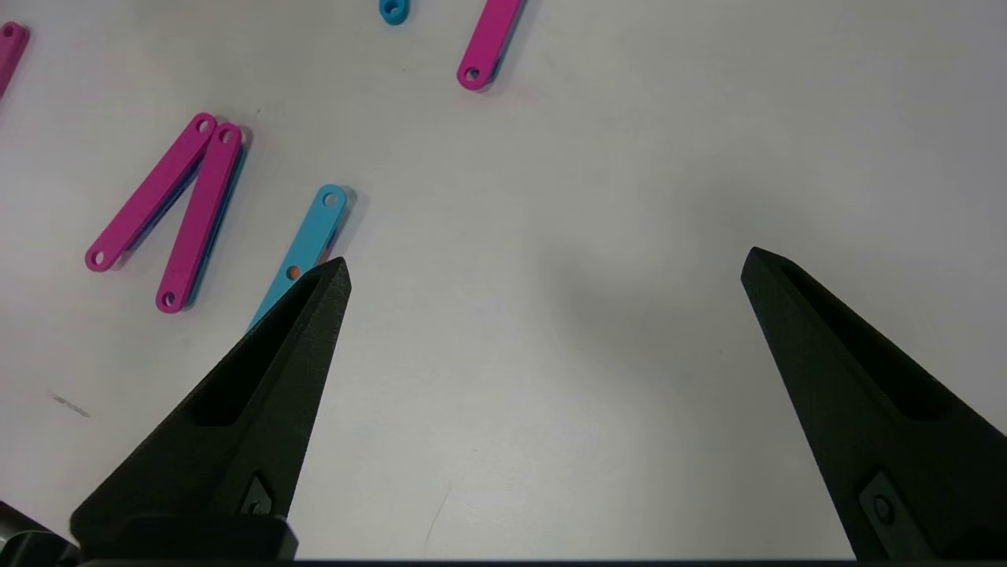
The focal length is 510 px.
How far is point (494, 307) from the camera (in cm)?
30.0
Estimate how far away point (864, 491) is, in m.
0.082
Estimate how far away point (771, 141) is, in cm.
28.9
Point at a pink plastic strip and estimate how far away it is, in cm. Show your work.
Location: (127, 225)
Opposite edges: (92, 270), (213, 118)
Span in the image = √((213 − 92)² + (270 − 118)²) = 194 px
Physical span ≈ 12.9 cm
Depth = focal length × physical span / span in the image = 510 × 12.9 / 194 = 33.9 cm
